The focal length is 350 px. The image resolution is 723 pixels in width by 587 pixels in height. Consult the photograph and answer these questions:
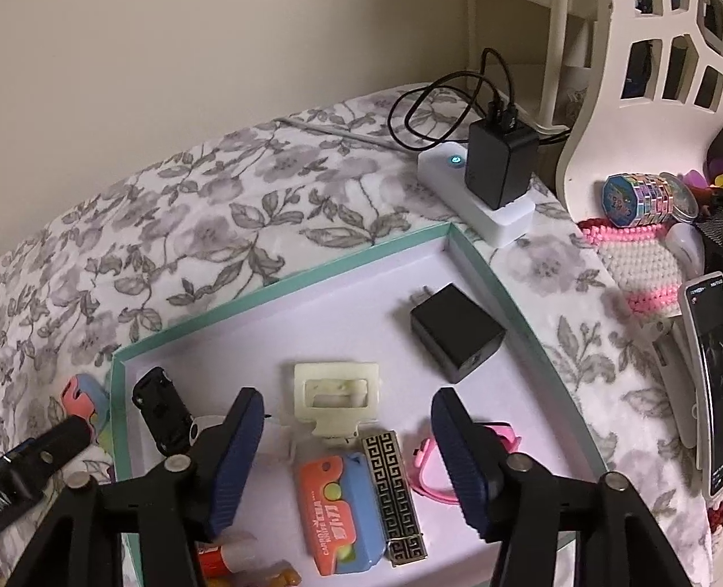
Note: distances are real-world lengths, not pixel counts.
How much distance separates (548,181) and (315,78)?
33.5cm

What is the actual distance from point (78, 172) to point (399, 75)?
0.519 m

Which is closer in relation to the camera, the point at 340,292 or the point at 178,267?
the point at 340,292

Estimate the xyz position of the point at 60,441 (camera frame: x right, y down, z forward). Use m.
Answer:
(-0.134, 0.065, 0.103)

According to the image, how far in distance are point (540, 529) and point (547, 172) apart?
0.391 metres

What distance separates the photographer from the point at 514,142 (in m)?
0.206

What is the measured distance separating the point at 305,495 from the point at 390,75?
20.64 inches

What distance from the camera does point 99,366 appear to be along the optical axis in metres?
0.255

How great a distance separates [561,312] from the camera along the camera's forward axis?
234 millimetres

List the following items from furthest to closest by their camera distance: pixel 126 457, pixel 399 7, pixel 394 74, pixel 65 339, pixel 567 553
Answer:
pixel 394 74
pixel 399 7
pixel 65 339
pixel 126 457
pixel 567 553

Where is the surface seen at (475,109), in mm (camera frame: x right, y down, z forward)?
(153, -245, 407)

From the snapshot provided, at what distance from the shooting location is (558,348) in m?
0.219

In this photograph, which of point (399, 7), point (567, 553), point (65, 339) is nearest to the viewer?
point (567, 553)

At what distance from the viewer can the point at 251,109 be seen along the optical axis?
427 mm

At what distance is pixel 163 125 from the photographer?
0.399 m

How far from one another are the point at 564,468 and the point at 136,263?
0.417 m

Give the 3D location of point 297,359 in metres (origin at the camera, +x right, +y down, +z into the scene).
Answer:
(-0.044, 0.045, 0.238)

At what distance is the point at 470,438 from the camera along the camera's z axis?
0.278 feet

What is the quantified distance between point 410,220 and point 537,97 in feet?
1.065

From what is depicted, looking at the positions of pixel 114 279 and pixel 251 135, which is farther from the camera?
pixel 251 135

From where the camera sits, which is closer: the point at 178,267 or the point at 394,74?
the point at 178,267

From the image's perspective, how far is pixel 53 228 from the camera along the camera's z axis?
1.322 ft

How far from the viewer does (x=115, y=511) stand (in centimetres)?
5.4
